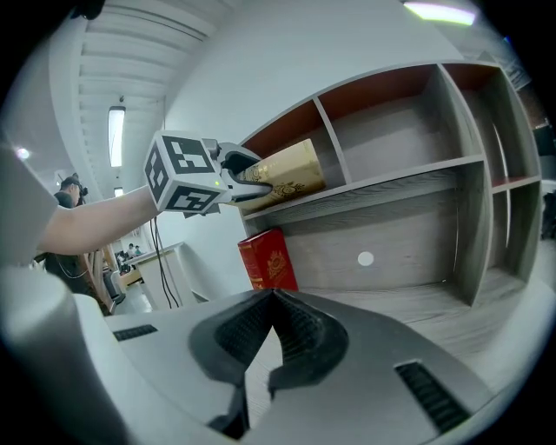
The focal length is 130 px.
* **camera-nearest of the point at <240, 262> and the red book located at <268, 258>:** red book located at <268, 258>
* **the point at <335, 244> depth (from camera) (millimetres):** 401
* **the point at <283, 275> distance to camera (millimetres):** 416
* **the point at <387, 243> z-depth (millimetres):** 316
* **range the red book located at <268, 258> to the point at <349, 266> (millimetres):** 269
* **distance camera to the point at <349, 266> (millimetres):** 389
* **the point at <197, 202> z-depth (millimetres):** 144
